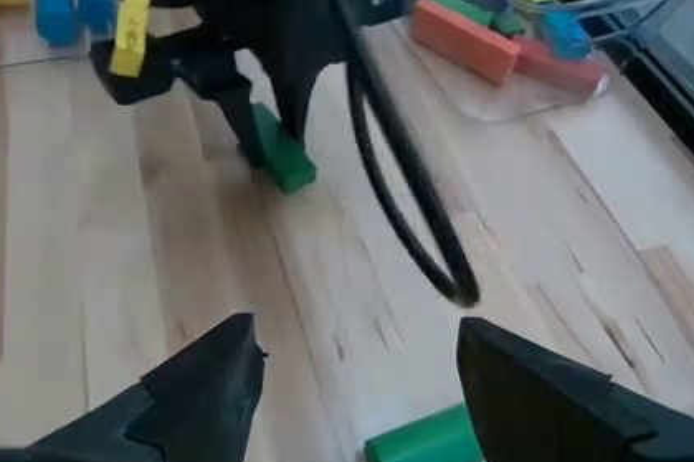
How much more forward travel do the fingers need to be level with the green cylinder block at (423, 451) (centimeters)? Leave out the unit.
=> 10.5
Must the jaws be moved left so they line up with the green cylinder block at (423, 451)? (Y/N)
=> N
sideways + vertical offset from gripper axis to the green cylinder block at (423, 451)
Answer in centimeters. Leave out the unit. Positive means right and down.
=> [4.2, 12.3]
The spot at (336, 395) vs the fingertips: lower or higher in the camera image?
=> lower
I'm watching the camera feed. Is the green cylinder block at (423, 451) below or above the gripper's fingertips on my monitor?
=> below
